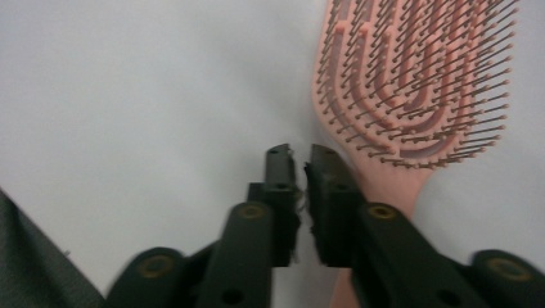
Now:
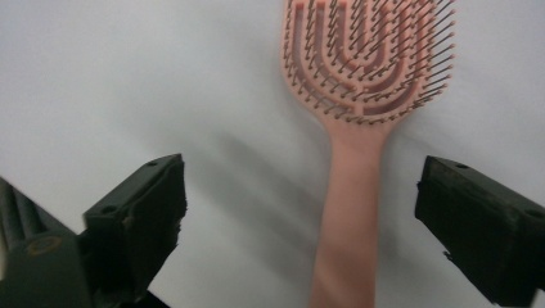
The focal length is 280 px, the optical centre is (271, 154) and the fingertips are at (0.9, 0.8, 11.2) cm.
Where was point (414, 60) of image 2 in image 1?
[457, 106]
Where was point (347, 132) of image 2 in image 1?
[380, 173]
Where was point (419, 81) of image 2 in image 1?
[459, 132]
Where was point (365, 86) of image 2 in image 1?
[403, 126]
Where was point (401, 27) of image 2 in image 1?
[447, 69]
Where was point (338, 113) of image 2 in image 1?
[372, 152]
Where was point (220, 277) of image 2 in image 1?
out of view
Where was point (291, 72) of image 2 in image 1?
[323, 100]
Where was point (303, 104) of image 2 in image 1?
[334, 135]
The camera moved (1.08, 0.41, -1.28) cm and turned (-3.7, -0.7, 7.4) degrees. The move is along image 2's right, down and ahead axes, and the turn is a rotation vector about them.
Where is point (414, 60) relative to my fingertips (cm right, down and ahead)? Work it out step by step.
Same point in image 1: (457, 106)
Lens distortion: small
Corrected for the turn = (457, 106) rotated by (3.7, 0.7, -7.4) degrees = (456, 62)
Parallax in x = 456 - 414 = 42 px
Pixels from centre = 456 - 271 = 185 px
Depth = (focal length * move right - pixels from centre * move ahead) / parallax = (280 * 1.08 - 185 * (-1.28)) / 42 = (302.4 - (-236.8)) / 42 = 539.2 / 42 = 12.8 cm
Right of the camera = (x - centre x) * depth / focal length = (414 - 271) * 12.8 / 280 = 6.5 cm
Down from the camera = (y - centre y) * depth / focal length = (60 - 154) * 12.8 / 280 = -4.3 cm
Offset = (right, down, depth) - fingertips = (6.5, -4.3, 12.8) - (0.9, 0.8, 11.2) = (5.6, -5.1, 1.6) cm
Would the fingertips close on that exact spot? no
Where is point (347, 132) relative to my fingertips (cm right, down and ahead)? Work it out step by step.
Same point in image 1: (380, 173)
Lens distortion: small
Corrected for the turn = (380, 173) rotated by (3.7, 0.7, -7.4) degrees = (384, 141)
Parallax in x = 384 - 347 = 37 px
Pixels from centre = 384 - 271 = 113 px
Depth = (focal length * move right - pixels from centre * move ahead) / parallax = (280 * 1.08 - 113 * (-1.28)) / 37 = (302.4 - (-144.64)) / 37 = 447.04 / 37 = 12.1 cm
Right of the camera = (x - centre x) * depth / focal length = (347 - 271) * 12.1 / 280 = 3.3 cm
Down from the camera = (y - centre y) * depth / focal length = (132 - 154) * 12.1 / 280 = -1.0 cm
Offset = (right, down, depth) - fingertips = (3.3, -1.0, 12.1) - (0.9, 0.8, 11.2) = (2.4, -1.8, 0.9) cm
Would the fingertips close on that exact spot? maybe
